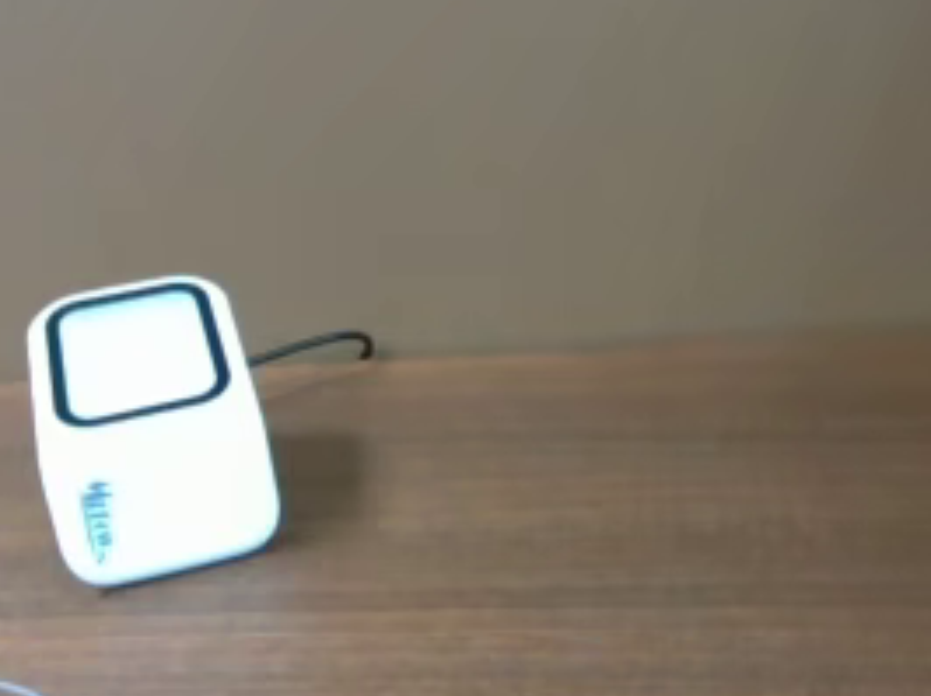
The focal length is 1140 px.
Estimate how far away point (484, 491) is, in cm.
50.1
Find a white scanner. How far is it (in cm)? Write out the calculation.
Location: (159, 480)
Edges: (39, 455), (256, 401)
Size in the image = √((256 - 39)² + (455 - 401)²) = 224 px
Physical size ≈ 8.7 cm
Depth = focal length · physical size / size in the image = 1140 · 8.7 / 224 = 44.3 cm
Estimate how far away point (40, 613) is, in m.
0.45
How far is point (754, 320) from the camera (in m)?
0.61
